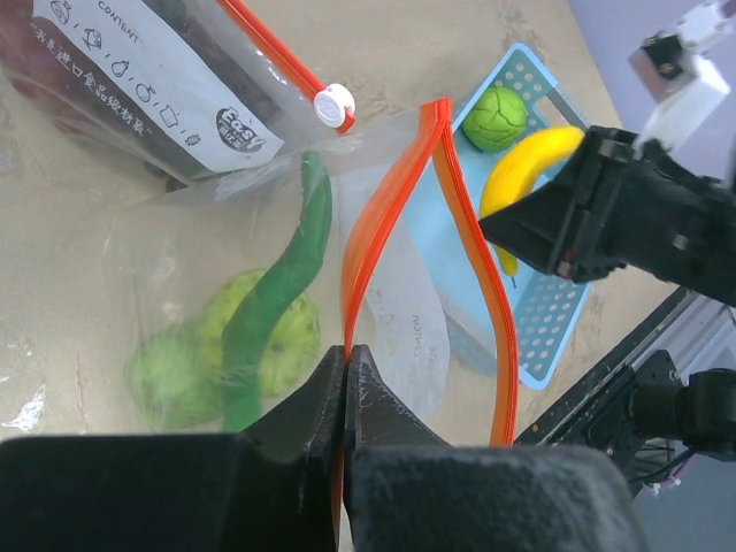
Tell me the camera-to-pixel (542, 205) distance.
In this image, the depth of pixel (542, 205) is roughly 31.5 centimetres.
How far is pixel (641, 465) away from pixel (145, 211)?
As the crow flies, pixel (641, 465) to pixel (145, 211) is 61.6 centimetres.
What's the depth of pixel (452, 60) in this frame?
The camera sees pixel (452, 60) at a depth of 52.4 centimetres.
